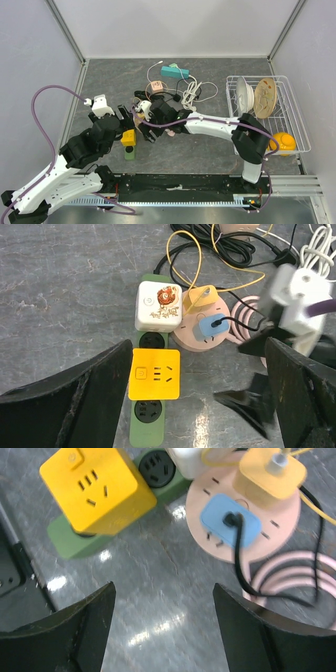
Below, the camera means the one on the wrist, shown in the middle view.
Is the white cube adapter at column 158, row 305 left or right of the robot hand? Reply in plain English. Easy: left.
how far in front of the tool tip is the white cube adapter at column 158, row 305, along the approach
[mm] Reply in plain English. Looks like 126 millimetres.
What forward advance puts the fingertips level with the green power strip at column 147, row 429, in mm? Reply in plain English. 8 millimetres more.
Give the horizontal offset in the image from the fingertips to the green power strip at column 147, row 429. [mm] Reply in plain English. 70 millimetres to the left.
